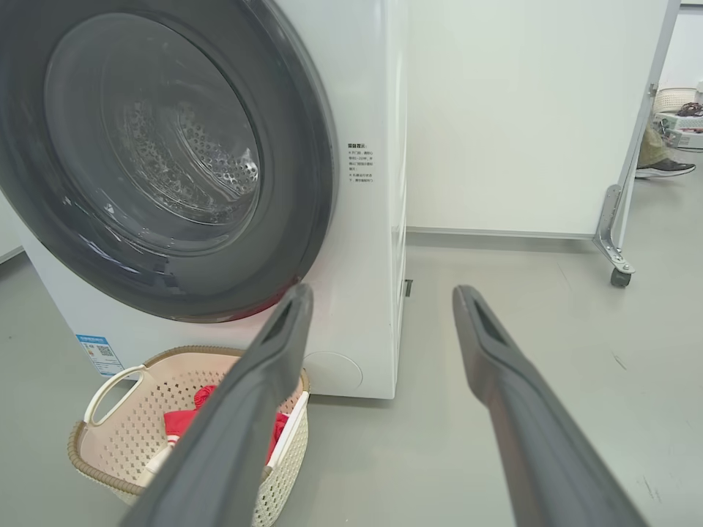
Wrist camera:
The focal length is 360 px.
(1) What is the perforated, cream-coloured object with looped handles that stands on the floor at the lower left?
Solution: A laundry basket
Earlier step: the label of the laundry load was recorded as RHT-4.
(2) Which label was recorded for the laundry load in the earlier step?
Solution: The label recorded for the laundry load was RHT-4.
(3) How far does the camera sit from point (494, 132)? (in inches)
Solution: 34.8 inches
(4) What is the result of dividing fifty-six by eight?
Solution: Fifty-six divided by eight is seven.
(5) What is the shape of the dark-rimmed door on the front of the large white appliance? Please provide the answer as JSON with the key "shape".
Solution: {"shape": "round"}
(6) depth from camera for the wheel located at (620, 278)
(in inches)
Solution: 34.4 inches
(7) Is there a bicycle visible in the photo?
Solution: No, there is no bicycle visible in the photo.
